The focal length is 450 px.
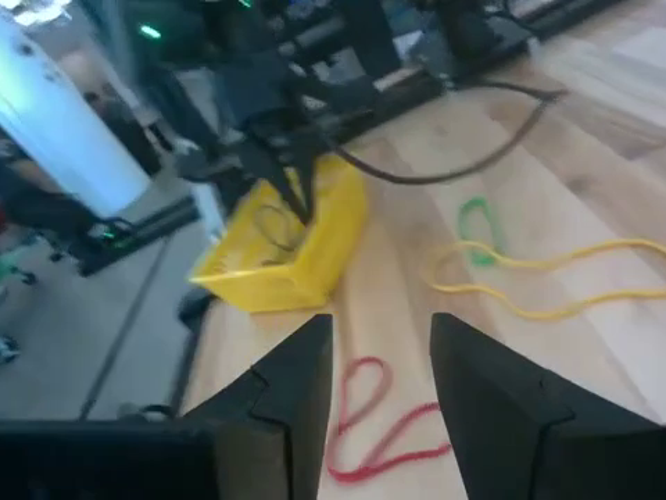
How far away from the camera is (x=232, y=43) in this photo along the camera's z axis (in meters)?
0.35

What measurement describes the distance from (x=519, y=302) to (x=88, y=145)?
3.88 meters

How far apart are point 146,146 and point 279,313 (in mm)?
3962

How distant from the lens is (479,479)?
0.259 feet

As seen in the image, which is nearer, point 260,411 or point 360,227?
point 260,411

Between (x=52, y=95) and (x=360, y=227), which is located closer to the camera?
(x=360, y=227)

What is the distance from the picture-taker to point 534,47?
516mm

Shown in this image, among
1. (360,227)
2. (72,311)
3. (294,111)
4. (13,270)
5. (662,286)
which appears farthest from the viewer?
(13,270)

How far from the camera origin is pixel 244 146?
0.37 metres

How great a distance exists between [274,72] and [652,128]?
279mm

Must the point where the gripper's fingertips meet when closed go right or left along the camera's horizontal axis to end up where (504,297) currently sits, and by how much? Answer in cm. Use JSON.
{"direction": "right", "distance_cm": 9.1}

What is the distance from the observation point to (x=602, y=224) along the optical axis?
0.28 meters

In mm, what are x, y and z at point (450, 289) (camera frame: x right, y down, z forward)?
(78, 26, 298)

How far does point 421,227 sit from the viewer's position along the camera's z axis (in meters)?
0.37

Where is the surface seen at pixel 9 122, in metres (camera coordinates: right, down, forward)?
(-2.290, -0.897, 3.212)

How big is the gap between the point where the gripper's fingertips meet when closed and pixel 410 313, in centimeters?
19.6

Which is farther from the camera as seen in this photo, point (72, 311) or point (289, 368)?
point (72, 311)

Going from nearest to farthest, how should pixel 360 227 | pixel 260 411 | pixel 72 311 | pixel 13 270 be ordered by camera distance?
pixel 260 411 → pixel 360 227 → pixel 72 311 → pixel 13 270

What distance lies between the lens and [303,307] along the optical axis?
0.35 meters

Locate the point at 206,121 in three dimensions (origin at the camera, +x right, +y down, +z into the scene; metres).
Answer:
(-0.160, -0.162, 0.573)

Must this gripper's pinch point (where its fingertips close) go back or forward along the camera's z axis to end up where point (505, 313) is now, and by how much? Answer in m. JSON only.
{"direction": "forward", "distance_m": 0.153}

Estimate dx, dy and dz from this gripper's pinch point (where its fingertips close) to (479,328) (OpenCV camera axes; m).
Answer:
(0.073, 0.027, 0.154)

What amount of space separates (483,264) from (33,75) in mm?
3854

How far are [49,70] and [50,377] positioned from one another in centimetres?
222.3

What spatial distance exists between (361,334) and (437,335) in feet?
0.69

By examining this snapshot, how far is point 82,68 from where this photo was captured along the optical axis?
3.44 metres

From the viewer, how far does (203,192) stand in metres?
0.55
